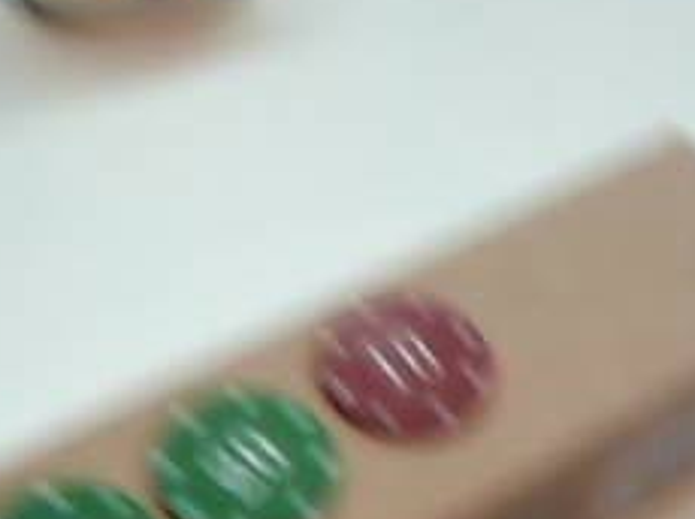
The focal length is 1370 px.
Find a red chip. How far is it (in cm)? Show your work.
Position in the image: (406, 363)
Endpoints: (318, 365), (494, 365)
Size in the image = 494 − 318 = 176 px
Actual size ≈ 3.8 cm
Distance = focal length × actual size / size in the image = 1370 × 3.8 / 176 = 29.6 cm
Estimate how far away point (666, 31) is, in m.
0.475
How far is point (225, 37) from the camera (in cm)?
46.0
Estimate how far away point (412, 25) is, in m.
0.469
